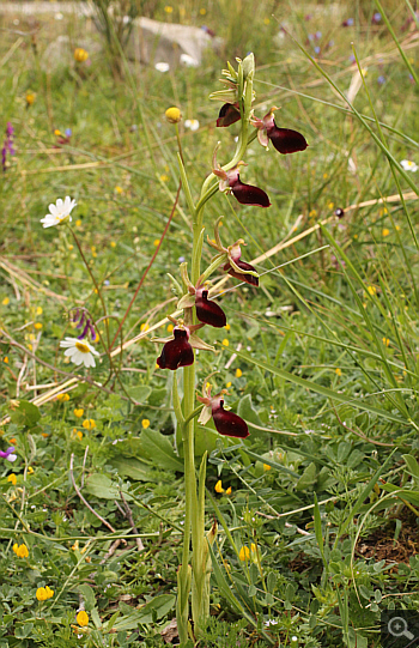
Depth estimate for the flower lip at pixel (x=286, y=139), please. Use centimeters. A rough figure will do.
about 42 cm

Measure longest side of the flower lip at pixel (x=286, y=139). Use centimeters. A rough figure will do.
about 2 cm

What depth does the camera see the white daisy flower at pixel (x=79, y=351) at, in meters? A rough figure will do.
about 0.63 m

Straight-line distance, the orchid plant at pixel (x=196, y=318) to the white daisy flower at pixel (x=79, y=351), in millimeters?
about 218 mm

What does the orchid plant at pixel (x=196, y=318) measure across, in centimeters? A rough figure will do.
about 7 cm

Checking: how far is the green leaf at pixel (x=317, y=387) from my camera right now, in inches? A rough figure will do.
about 20 in

